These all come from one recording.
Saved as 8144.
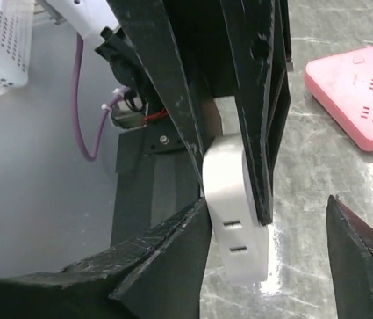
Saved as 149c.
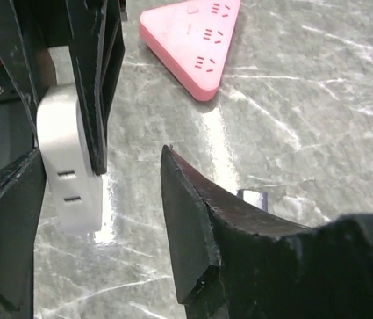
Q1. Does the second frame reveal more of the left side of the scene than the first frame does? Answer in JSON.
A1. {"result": "no"}

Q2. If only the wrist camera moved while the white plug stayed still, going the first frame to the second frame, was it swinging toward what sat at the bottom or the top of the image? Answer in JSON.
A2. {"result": "the bottom"}

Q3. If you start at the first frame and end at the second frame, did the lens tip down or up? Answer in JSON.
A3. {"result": "down"}

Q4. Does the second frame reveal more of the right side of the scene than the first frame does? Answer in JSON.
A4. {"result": "yes"}

